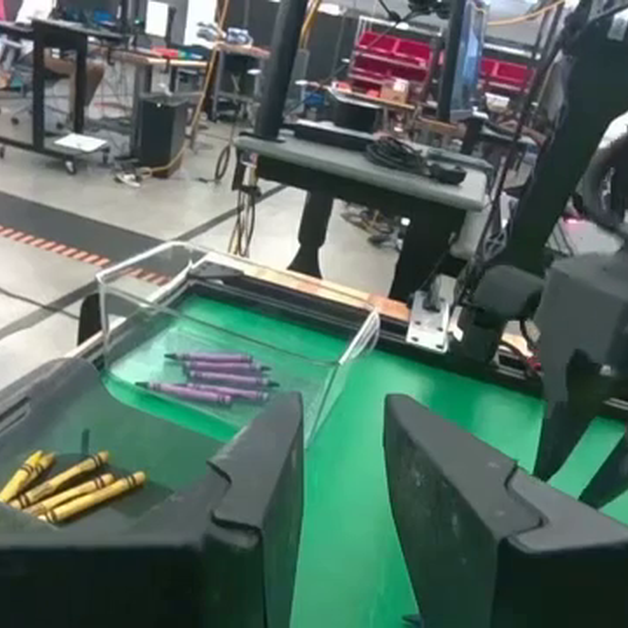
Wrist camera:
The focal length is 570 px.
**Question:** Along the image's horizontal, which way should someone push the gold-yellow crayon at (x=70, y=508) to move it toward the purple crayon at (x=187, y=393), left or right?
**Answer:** Right.

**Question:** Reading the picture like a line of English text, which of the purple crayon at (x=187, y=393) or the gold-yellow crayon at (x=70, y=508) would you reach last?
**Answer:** The purple crayon.

